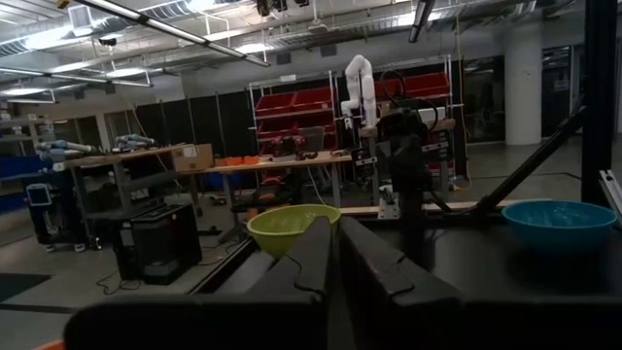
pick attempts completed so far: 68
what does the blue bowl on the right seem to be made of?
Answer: it looks like it's made of plastic.
Quick check: how far is pixel (45, 208) from pixel (99, 159)? In m, please. Format: JSON
Answer: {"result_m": 0.96}
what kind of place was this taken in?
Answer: it looks like a robotics lab or workshop.
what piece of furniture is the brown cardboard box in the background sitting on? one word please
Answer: table
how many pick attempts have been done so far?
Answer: 68 pick attempts
I need the actual distance from pixel (90, 204) to the yellow-green bowl at (291, 224), not the on-screen one. In m, please. Format: JSON
Answer: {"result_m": 3.62}
